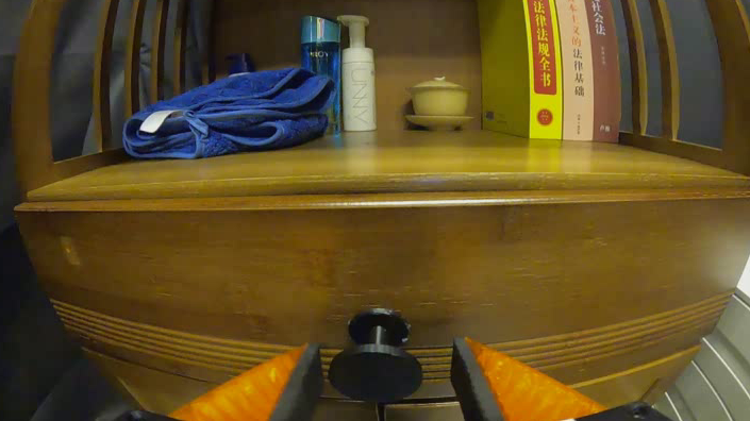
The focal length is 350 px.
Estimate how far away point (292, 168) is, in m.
0.171
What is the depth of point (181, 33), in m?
0.334
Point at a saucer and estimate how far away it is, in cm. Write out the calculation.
Position in the image: (436, 121)
Edge pixels: (411, 122), (467, 122)
Size in the image = 467 − 411 = 56 px
Real size ≈ 6.9 cm
Depth = focal length × real size / size in the image = 350 × 6.9 / 56 = 43.1 cm
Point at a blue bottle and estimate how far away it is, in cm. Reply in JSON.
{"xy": [318, 29], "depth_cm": 36.8}
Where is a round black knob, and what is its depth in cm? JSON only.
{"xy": [370, 358], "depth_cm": 12.4}
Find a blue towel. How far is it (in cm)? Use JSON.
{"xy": [256, 111], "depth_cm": 22.8}
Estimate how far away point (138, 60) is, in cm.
27.0
